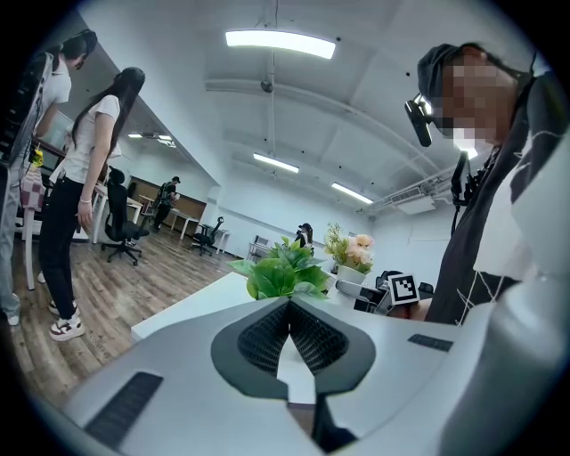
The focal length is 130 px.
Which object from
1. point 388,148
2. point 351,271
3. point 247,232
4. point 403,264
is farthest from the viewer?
point 247,232

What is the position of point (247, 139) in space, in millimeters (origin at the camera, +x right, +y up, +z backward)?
(-1193, 2706, -3503)

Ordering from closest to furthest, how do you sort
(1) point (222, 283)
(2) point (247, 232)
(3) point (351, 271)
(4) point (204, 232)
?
(3) point (351, 271), (1) point (222, 283), (4) point (204, 232), (2) point (247, 232)

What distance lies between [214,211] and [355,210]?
5.232 m

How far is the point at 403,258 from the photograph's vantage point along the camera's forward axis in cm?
297.4

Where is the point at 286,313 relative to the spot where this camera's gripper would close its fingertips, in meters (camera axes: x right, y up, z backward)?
(-0.009, -0.015, 0.012)

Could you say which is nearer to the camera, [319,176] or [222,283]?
[222,283]

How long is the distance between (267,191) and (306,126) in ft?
8.351

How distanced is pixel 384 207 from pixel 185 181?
22.376ft

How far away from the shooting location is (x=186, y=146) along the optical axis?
2.553 metres

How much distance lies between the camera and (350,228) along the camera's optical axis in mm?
4771

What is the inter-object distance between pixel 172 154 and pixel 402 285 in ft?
22.387

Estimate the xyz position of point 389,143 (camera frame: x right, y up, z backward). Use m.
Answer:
(2.023, 1.693, -2.001)

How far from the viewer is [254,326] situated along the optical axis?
0.066 meters

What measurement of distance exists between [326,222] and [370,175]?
2.157 m

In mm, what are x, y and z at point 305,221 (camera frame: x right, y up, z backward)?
(664, 287, -4670)

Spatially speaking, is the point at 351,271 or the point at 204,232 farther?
the point at 204,232

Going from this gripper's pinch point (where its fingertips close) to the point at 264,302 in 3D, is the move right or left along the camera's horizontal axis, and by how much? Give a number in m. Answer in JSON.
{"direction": "left", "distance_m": 0.026}

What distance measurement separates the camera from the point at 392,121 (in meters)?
1.625

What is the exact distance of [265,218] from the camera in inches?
178.40

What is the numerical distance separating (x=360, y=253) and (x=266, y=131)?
387.0cm

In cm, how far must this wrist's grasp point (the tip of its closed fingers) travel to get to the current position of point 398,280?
28.3

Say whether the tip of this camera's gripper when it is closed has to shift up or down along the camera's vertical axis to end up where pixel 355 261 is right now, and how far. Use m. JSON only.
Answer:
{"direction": "down", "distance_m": 0.032}

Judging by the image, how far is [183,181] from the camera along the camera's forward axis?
4.010 m

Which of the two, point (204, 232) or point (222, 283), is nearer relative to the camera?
point (222, 283)

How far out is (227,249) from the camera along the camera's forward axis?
169.38 inches

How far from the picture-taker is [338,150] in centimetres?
289.3
